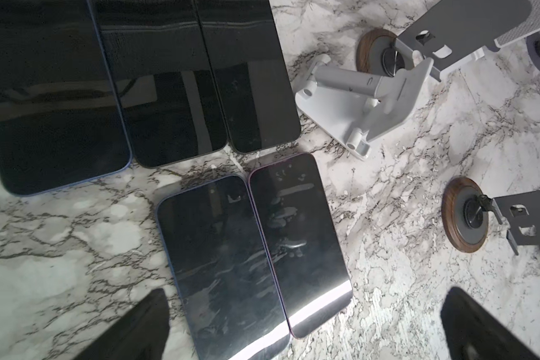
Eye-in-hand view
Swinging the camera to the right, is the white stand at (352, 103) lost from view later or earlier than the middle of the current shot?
later
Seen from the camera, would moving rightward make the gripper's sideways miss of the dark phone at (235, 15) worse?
yes
